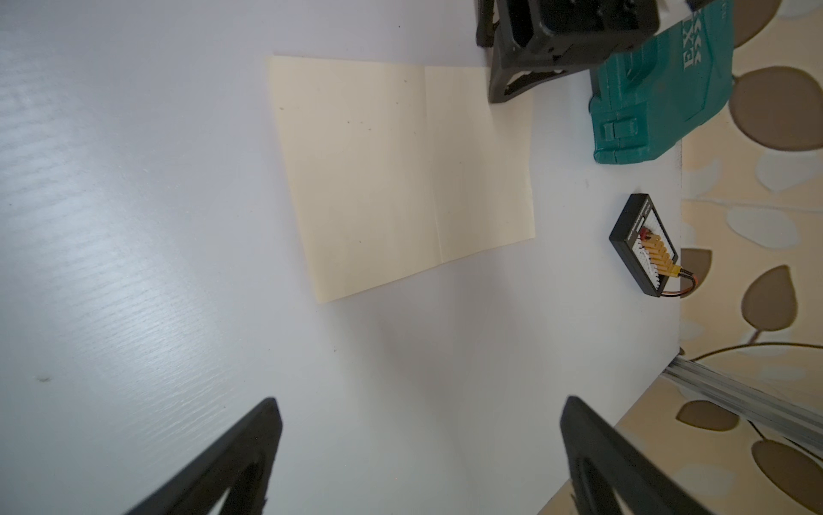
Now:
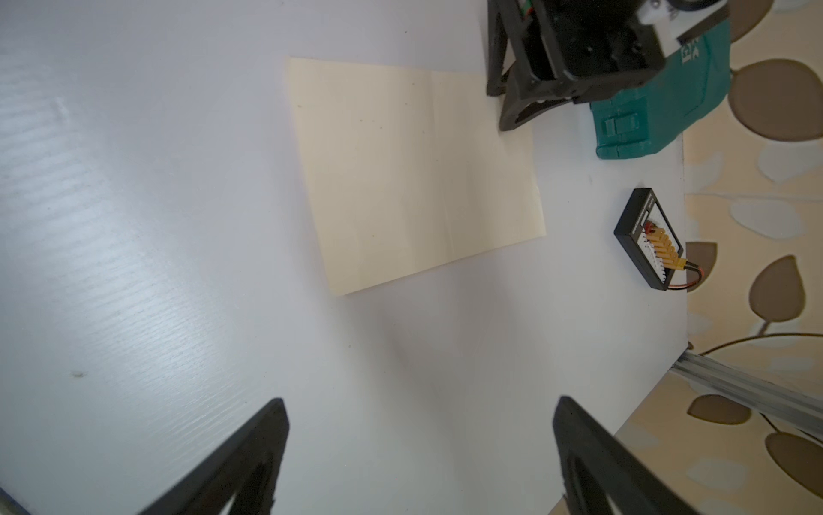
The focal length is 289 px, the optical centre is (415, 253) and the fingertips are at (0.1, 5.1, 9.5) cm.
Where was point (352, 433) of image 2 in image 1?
[344, 435]
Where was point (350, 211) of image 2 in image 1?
[336, 213]
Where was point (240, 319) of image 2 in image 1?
[220, 323]
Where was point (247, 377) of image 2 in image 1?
[229, 382]
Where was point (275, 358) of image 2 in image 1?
[259, 362]
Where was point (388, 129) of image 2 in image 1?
[378, 128]
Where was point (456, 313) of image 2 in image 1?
[448, 316]
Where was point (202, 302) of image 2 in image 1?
[179, 305]
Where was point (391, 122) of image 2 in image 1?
[382, 120]
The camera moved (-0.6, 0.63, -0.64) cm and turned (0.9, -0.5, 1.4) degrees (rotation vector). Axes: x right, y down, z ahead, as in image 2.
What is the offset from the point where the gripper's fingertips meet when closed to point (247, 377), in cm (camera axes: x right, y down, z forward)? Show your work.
In image 1: (229, 382)
Lens distortion: small
Without the rotation = (229, 382) rotated by (-0.9, 0.5, -1.4) degrees = (234, 391)
Disparity in y = 391 - 377 = 14 px
Pixels from centre = 391 - 253 = 138 px
Depth = (focal length × move down - pixels from centre × move ahead) / disparity = (289 × 0.63 - 138 × (-0.64)) / 14 = (182.07 - (-88.32)) / 14 = 270.39 / 14 = 19.3 cm
Right of the camera ≈ -11.3 cm
Down from the camera ≈ 7.8 cm
From the fingertips = (right, down, depth) - fingertips = (-11.3, 7.8, 19.3) - (0.1, 5.1, 9.5) = (-11.4, 2.7, 9.8) cm
Between the fingers? no
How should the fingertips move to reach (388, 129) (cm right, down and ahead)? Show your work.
In image 1: (378, 128)
Lens distortion: small, but non-square pixels can throw off triangulation
Estimated depth ≈ 21.7 cm
Right of the camera ≈ -2.1 cm
Down from the camera ≈ -8.7 cm
From the fingertips = (right, down, depth) - fingertips = (-2.1, -8.7, 21.7) - (0.1, 5.1, 9.5) = (-2.2, -13.8, 12.2) cm
Between the fingers? no
